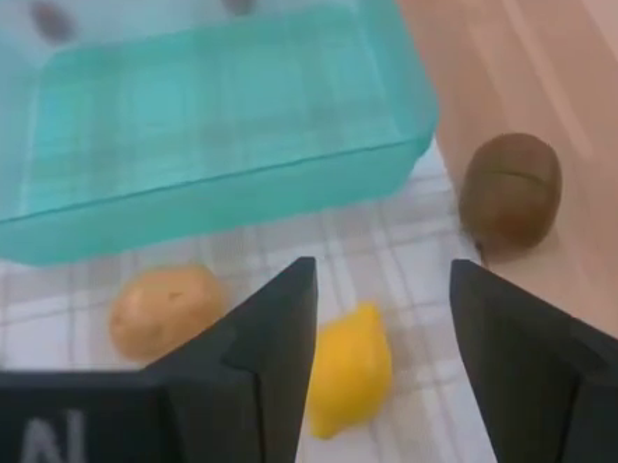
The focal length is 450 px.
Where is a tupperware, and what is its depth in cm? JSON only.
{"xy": [179, 112], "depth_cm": 30.6}
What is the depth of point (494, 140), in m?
0.248
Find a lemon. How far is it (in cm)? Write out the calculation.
Location: (347, 365)
Edge pixels: (349, 312), (349, 427)
Size in the image = 427 − 312 = 115 px
Actual size ≈ 4.9 cm
Distance = focal length × actual size / size in the image = 450 × 4.9 / 115 = 19.2 cm
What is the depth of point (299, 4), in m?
0.338
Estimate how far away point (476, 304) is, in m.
0.094
